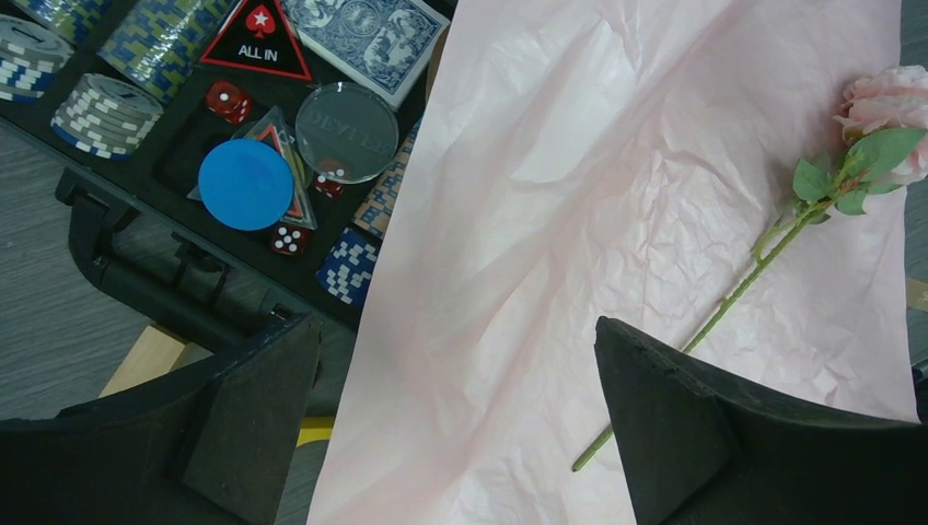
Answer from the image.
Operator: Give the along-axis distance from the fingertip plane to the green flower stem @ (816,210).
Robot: Looking down the gripper's axis, the fingertips are behind the green flower stem @ (816,210) by 198 mm.
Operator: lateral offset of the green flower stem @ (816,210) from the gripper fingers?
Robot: I need to move sideways to line up with the green flower stem @ (816,210), and the move is 294 mm right.
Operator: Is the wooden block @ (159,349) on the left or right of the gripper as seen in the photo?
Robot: From the hand's current position, the wooden block @ (159,349) is to the left.
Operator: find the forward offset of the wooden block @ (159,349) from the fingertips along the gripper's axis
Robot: The fingertips would draw level with the wooden block @ (159,349) after a forward move of 59 mm.
